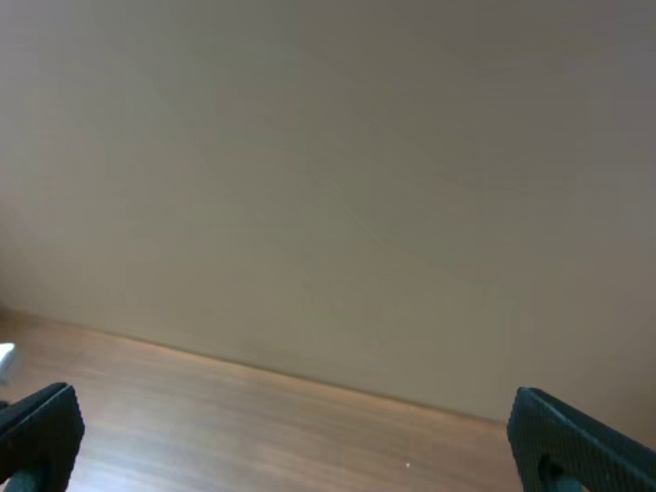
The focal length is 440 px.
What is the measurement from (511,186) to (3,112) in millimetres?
707

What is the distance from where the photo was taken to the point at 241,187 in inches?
22.95

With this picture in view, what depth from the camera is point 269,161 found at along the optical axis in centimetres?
54.6

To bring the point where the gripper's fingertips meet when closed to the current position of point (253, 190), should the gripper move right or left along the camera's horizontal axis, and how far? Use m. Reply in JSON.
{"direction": "left", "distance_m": 0.092}

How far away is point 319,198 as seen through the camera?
559 mm

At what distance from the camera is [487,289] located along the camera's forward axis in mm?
574

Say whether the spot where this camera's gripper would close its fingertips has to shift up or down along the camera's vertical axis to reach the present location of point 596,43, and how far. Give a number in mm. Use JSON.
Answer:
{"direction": "up", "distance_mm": 205}

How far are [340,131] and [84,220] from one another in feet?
1.604

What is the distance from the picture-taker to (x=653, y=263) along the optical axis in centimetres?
49.3

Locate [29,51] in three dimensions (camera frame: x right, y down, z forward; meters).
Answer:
(-0.390, -0.255, 0.546)

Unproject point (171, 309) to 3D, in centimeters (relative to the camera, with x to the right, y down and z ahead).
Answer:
(-29.0, 11.7, 80.0)

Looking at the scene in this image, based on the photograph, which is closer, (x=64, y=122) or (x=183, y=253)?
(x=64, y=122)

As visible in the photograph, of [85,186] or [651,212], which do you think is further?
[85,186]

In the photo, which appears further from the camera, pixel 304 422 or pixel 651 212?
pixel 304 422

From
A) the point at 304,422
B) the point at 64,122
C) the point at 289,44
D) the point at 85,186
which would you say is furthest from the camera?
the point at 304,422

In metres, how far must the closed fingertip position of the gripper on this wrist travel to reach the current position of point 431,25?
0.404

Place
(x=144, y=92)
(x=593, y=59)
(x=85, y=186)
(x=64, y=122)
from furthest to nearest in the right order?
1. (x=85, y=186)
2. (x=64, y=122)
3. (x=144, y=92)
4. (x=593, y=59)

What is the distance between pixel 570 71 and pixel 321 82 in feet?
0.755

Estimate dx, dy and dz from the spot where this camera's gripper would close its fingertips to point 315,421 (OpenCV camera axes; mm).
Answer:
(-16, 259, 645)

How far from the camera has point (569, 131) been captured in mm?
434

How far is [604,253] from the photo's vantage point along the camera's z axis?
0.502 meters

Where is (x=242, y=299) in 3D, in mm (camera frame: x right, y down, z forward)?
(-141, 89, 722)

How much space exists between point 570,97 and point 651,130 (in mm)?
77

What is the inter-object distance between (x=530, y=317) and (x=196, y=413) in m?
0.557

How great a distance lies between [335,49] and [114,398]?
713 mm

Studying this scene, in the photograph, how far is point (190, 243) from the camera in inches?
26.65

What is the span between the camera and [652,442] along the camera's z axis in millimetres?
656
